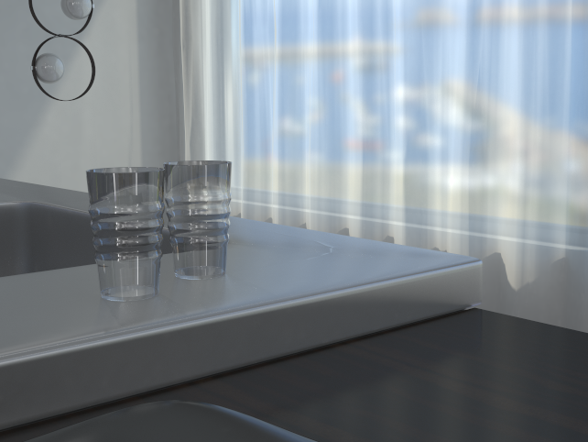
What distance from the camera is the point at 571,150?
3236 millimetres

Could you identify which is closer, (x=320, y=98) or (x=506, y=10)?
(x=506, y=10)

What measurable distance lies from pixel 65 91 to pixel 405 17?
2336 millimetres

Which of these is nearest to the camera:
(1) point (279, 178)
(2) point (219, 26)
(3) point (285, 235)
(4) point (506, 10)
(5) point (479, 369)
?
(5) point (479, 369)

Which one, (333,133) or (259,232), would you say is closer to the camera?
(259,232)

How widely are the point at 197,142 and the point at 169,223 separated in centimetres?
447

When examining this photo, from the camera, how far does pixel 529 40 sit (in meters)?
3.26

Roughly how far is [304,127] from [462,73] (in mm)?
1170

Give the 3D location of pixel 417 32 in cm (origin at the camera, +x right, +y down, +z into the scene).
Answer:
(57, -87, 372)

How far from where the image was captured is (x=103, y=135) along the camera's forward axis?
5.24 meters

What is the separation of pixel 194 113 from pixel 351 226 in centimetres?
156

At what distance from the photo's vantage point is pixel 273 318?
2.45 feet

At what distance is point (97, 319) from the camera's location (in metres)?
0.68

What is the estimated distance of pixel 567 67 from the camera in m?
3.22

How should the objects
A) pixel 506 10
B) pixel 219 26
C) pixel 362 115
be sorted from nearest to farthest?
1. pixel 506 10
2. pixel 362 115
3. pixel 219 26

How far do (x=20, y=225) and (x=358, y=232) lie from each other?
2657 mm

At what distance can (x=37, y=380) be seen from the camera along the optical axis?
61 centimetres

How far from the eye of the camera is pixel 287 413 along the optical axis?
623 mm

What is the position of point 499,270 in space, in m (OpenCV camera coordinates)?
(0.91, 0.22, 3.57)

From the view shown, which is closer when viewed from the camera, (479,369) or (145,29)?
(479,369)

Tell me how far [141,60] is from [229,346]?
488 cm

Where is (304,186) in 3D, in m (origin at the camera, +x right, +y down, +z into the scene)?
(0.06, -0.19, 4.53)

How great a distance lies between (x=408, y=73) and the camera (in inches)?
148
